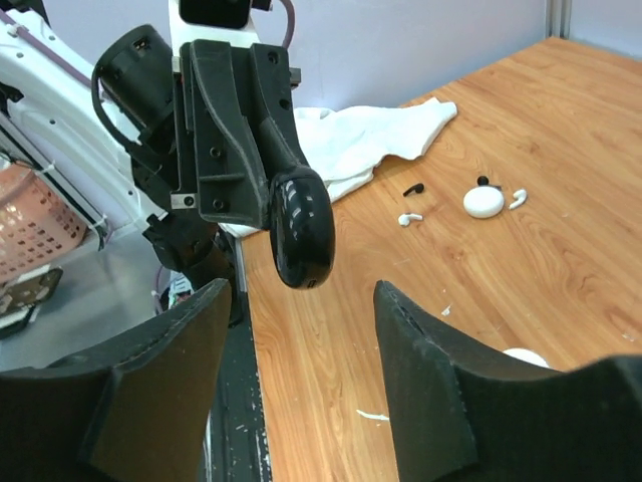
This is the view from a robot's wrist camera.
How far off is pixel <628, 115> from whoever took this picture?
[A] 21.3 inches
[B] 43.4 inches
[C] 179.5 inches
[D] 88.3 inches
A
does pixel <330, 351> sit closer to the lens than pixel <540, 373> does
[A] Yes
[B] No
B
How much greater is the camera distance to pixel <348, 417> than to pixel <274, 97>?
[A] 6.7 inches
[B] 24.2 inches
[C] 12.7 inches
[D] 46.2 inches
A
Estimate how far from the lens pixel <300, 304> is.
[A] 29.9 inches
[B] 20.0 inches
B
